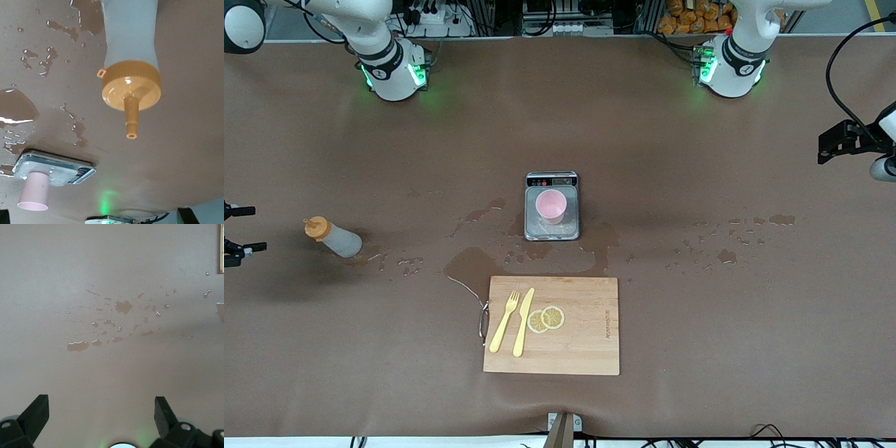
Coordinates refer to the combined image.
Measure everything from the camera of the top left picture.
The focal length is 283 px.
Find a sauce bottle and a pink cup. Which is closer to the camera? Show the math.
Sauce bottle: pixel (129, 43), depth ≈ 25.2 cm
Pink cup: pixel (34, 192), depth ≈ 69.7 cm
Comparison: 25.2 < 69.7
Answer: sauce bottle
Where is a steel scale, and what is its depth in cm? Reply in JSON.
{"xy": [56, 168], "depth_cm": 72.9}
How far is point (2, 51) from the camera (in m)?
0.431
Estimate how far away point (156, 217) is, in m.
1.310
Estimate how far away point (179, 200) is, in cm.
108.0
